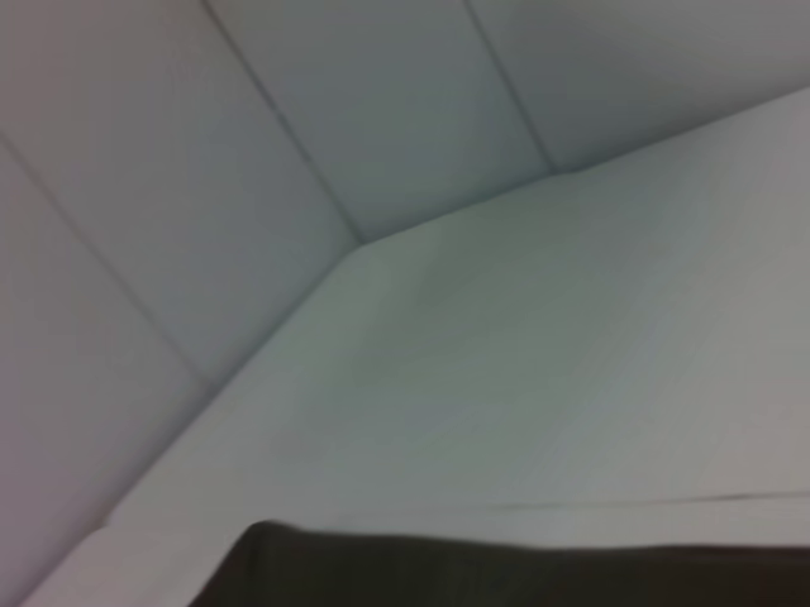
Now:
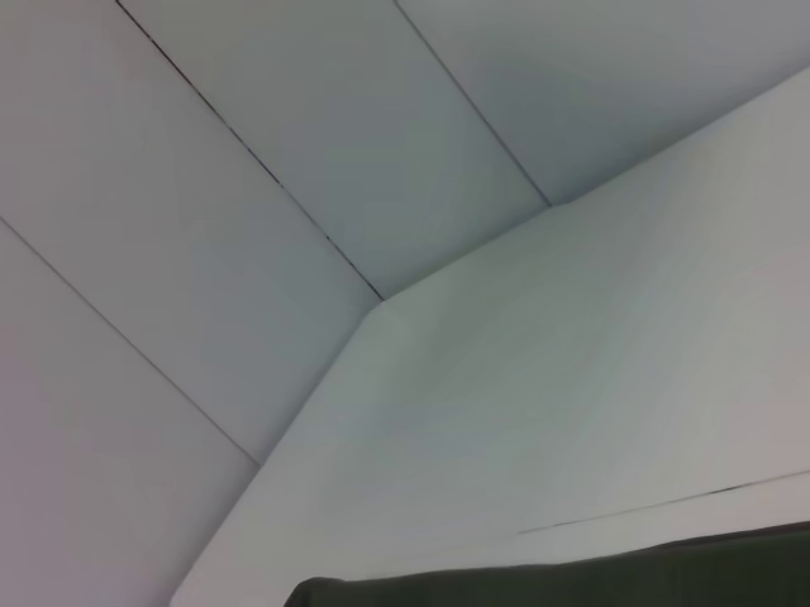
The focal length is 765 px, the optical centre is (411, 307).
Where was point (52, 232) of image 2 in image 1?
[22, 113]
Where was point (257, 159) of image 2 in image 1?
[253, 73]
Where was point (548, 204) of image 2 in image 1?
[556, 169]
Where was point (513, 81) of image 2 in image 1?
[541, 31]
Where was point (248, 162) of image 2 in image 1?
[243, 74]
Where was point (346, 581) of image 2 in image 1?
[298, 530]
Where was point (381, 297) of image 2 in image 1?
[361, 241]
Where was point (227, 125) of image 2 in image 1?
[225, 31]
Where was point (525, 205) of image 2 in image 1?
[530, 167]
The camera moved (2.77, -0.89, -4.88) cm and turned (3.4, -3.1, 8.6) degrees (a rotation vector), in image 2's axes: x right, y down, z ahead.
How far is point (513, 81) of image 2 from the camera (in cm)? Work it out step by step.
Same point in image 1: (541, 31)
Lens distortion: small
Corrected for the turn = (541, 31) rotated by (-3.4, 3.1, -8.6) degrees = (542, 60)
Disparity in x = 542 - 513 = 29 px
Pixels from centre = 542 - 411 = 131 px
Depth = (focal length * move right - pixels from centre * move ahead) / disparity = (765 * 2.77 - 131 * (-4.88)) / 29 = (2119.05 - (-639.28)) / 29 = 2758.33 / 29 = 95.1 cm
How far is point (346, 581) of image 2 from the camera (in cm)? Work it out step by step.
Same point in image 1: (298, 530)
Lens distortion: small
Corrected for the turn = (298, 530) rotated by (-3.4, 3.1, -8.6) degrees = (376, 590)
Disparity in x = 376 - 346 = 30 px
Pixels from centre = 376 - 411 = -35 px
Depth = (focal length * move right - pixels from centre * move ahead) / disparity = (765 * 2.77 - (-35) * (-4.88)) / 30 = (2119.05 - 170.8) / 30 = 1948.25 / 30 = 64.9 cm
